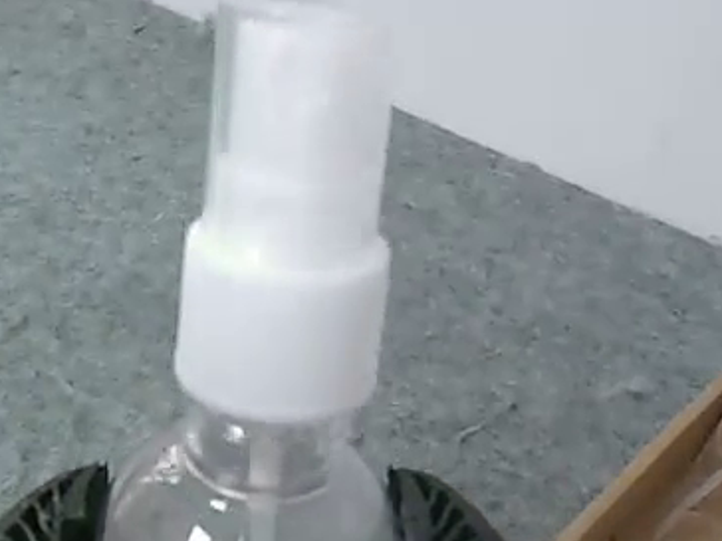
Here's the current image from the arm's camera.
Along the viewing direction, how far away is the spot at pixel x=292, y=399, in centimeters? Estimated at 10.2 centimeters.
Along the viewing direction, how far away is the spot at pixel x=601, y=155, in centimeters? Estimated at 48.3 centimeters.
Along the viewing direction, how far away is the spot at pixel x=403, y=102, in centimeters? Estimated at 52.7 centimeters.
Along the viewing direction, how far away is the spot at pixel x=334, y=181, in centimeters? Estimated at 9.6 centimeters.
